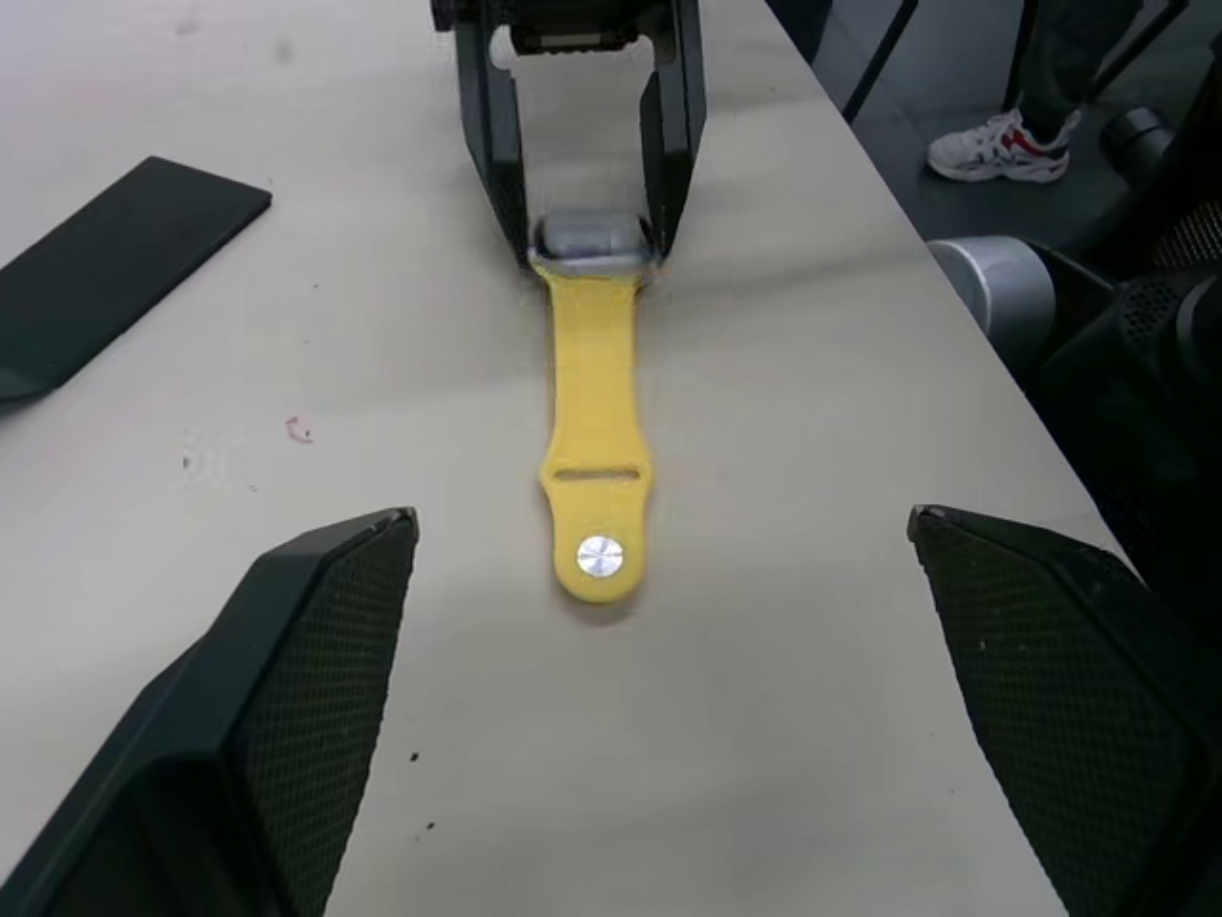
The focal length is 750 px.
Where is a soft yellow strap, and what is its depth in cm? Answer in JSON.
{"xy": [596, 472], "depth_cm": 19.0}
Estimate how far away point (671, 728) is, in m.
0.157
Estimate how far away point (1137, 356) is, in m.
0.272
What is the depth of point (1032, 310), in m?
0.344
